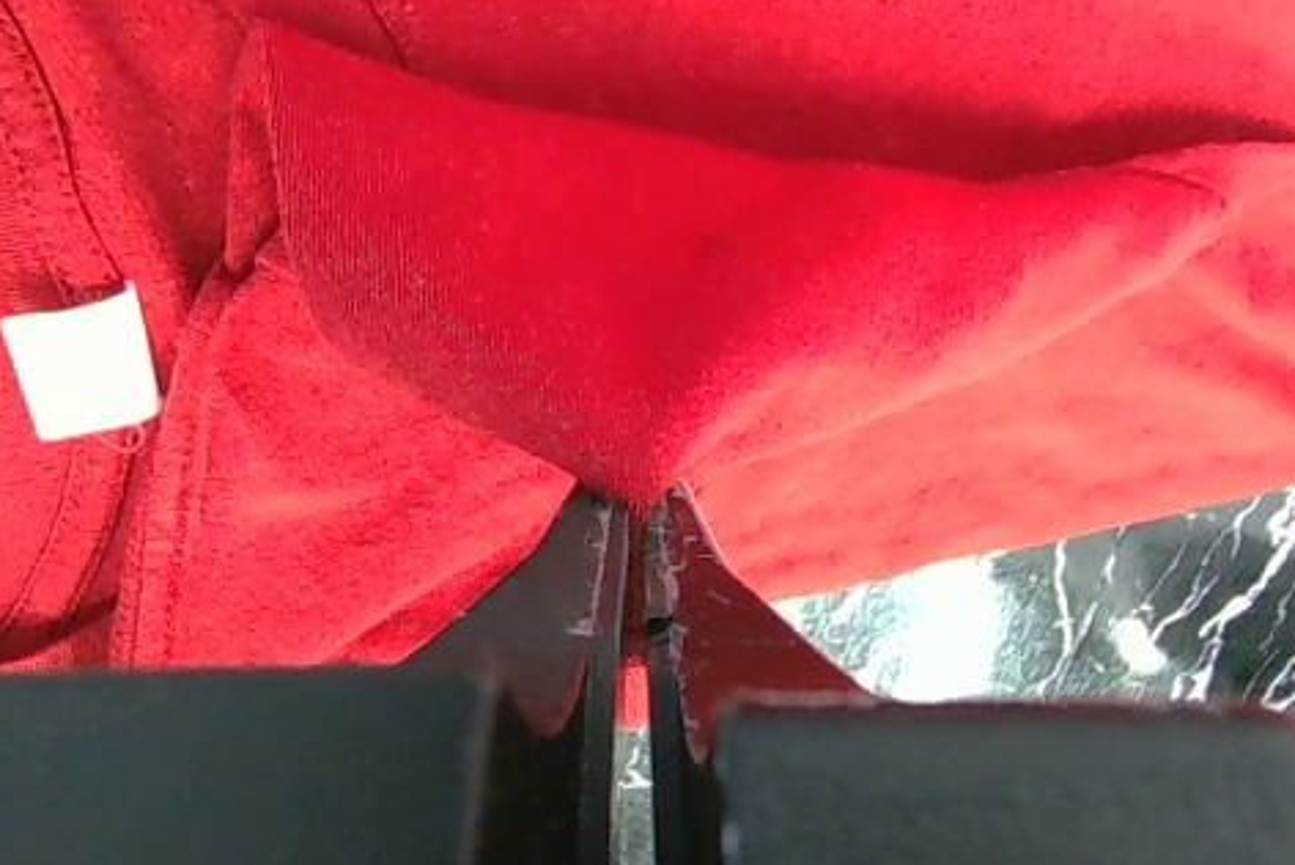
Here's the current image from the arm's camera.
Prompt: To reach the small white neck tag at <80, 358>, does the red cloth at <934, 124> need to go left or right, judging by the image?
(A) right (B) left
Response: (B)

Prompt: Is the small white neck tag at <80, 358> wider than a width of 0.4 inches?
(A) No (B) Yes
Response: (B)

Prompt: To get the red cloth at <934, 124> to the small white neck tag at <80, 358>, which way does it have to go in the frame: down or up?
(A) down (B) up
Response: (A)

